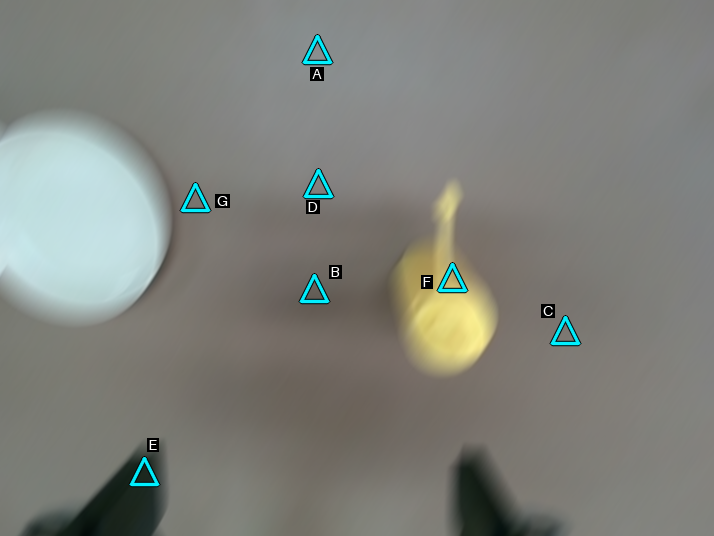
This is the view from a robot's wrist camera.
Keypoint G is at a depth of 517 millimetres.
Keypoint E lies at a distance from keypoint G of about 419 millimetres.
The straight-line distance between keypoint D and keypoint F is 182 millimetres.
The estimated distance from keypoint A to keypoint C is 393 millimetres.
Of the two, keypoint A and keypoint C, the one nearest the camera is keypoint A.
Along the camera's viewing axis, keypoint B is 542 millimetres out.
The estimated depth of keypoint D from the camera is 513 millimetres.
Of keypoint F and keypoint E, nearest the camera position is keypoint E.
